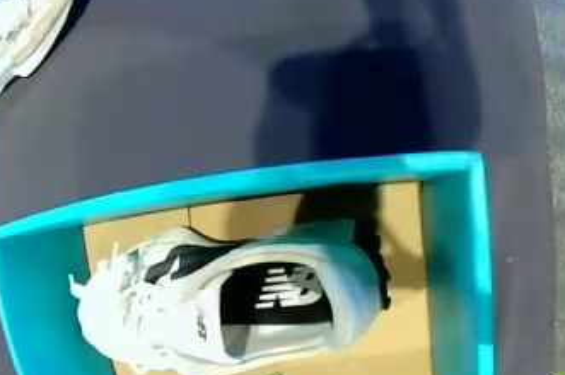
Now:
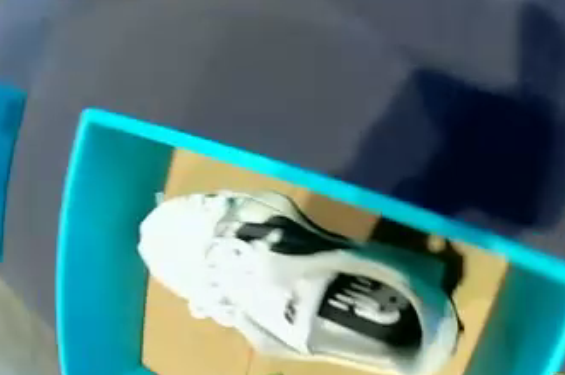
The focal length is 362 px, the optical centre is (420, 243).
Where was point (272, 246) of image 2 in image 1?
[173, 275]
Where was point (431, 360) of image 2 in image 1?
[353, 319]
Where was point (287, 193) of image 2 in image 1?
[187, 221]
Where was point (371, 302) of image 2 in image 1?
[293, 288]
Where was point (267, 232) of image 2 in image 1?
[169, 266]
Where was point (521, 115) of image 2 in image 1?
[374, 44]
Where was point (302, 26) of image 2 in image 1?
[146, 65]
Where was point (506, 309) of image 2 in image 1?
[434, 236]
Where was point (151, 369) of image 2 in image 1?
out of view
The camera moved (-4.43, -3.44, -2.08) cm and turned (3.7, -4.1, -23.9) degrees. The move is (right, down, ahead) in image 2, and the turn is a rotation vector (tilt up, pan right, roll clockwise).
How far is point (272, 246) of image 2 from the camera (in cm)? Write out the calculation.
Match in image 1: (173, 275)
Lens distortion: too large to triangulate
Depth ≈ 23.8 cm
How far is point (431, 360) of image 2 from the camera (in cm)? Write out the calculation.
Match in image 1: (353, 319)
Lens distortion: small
With the camera's turn undone = (353, 319) rotated by (-3.7, 4.1, 23.9) degrees = (348, 313)
Shift in x = 348 - 431 = -83 px
Pixels from centre = 348 - 420 = -72 px
Depth = (focal length * move right - pixels from centre * move ahead) / shift = (362 * (-4.43) - (-72) * (-2.08)) / (-83) = (-1603.66 - 149.76) / (-83) = -1753.42 / (-83) = 21.1 cm
